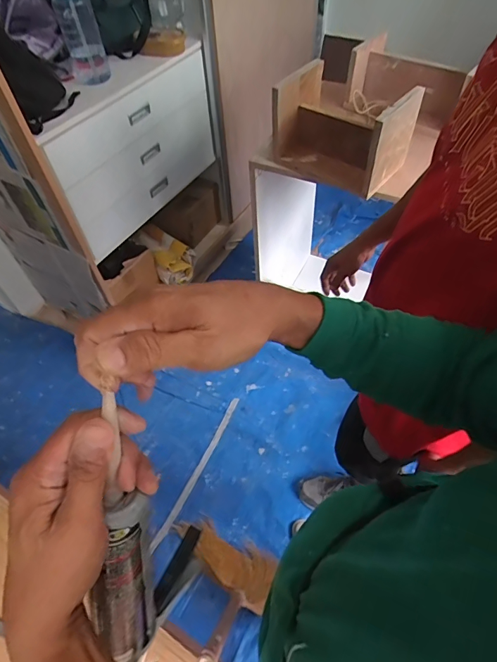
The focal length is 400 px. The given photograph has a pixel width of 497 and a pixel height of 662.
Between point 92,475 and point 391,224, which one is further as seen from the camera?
point 391,224

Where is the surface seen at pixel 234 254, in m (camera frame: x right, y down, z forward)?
(-0.075, -0.418, 2.166)

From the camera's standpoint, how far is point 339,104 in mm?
1279

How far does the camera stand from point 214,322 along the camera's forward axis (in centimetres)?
26.1

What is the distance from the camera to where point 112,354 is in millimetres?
244

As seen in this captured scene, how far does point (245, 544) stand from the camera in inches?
54.19

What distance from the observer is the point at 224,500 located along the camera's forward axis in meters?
1.453

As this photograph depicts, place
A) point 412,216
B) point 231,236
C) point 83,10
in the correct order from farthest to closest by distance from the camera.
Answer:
point 231,236 → point 83,10 → point 412,216

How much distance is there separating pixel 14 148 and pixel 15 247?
2.133ft

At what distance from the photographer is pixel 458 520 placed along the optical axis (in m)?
0.262

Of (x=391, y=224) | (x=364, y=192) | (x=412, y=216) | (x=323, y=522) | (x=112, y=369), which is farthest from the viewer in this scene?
(x=364, y=192)

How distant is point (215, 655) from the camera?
694 mm

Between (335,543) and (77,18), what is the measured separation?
1459mm

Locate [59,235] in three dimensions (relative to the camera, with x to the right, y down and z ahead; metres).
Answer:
(-0.609, -0.309, 1.284)

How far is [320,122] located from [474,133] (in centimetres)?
70.9

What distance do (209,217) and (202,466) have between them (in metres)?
1.203

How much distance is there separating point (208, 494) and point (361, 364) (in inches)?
49.37

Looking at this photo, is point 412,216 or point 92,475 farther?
point 412,216

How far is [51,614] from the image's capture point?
261 millimetres

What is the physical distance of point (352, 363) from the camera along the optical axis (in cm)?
35.5

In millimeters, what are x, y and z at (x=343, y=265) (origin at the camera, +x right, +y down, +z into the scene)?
(212, -147, 892)

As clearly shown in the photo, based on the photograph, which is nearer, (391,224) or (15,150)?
(391,224)

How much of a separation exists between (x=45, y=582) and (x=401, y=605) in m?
0.220
